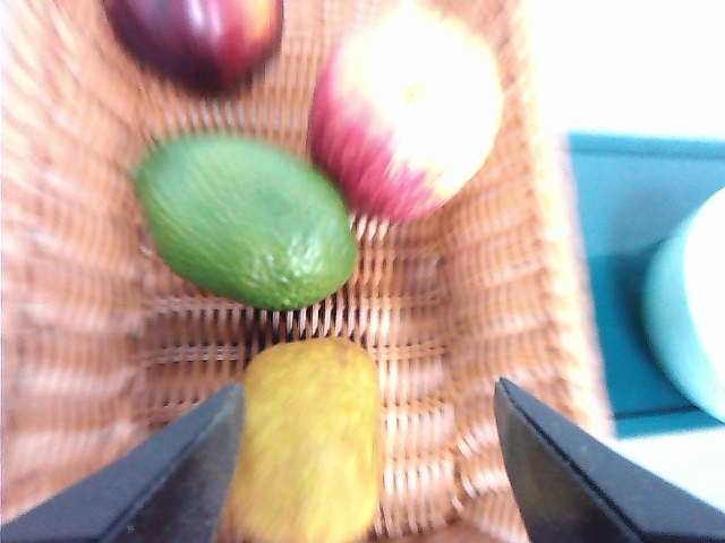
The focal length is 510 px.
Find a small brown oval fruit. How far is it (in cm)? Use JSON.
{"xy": [306, 436], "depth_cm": 16.3}
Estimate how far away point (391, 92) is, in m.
0.18
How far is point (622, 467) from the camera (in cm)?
8.2
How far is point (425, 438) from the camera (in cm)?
21.4
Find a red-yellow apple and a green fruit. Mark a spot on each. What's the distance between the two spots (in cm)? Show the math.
Red-yellow apple: pixel (409, 109), depth ~ 17.8 cm
Green fruit: pixel (245, 221), depth ~ 17.6 cm
Difference in the image plane ~ 6.9 cm
Depth difference = 17.8 - 17.6 = 0.2 cm
Total distance = sqrt(difference in the image plane**2 + depth difference**2) = sqrt(6.9**2 + 0.2**2) = 6.9 cm
